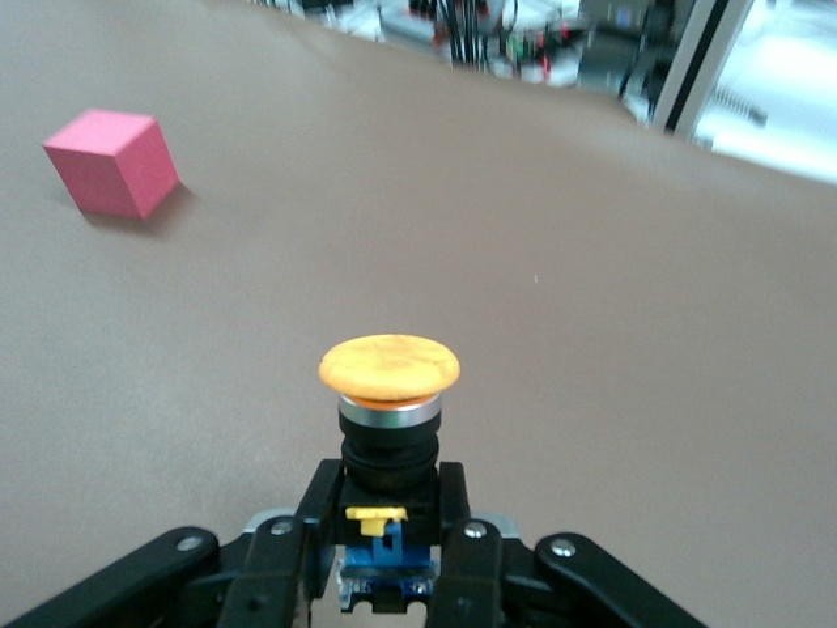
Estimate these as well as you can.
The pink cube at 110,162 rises 6.0 cm from the table.
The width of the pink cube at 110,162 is 8.4 cm.
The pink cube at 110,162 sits 37.1 cm from the camera.
